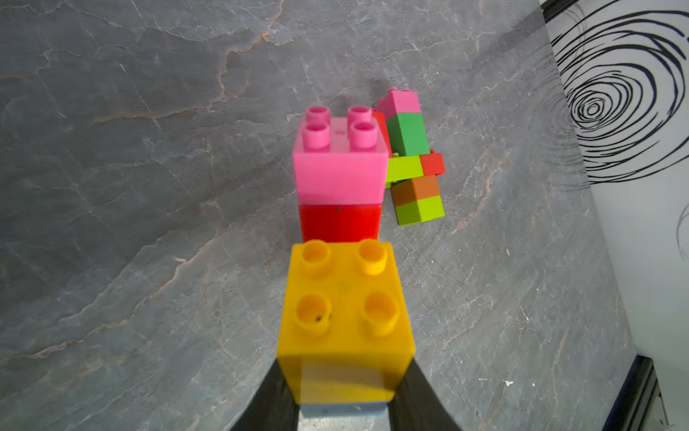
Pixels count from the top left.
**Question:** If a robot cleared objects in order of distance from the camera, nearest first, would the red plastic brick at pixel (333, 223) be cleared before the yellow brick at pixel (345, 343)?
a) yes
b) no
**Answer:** b

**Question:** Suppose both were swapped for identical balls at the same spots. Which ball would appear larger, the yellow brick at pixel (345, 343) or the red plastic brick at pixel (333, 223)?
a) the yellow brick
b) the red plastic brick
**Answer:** a

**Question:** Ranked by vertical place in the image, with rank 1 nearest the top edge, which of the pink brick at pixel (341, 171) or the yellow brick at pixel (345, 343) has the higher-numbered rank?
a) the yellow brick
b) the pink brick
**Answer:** a

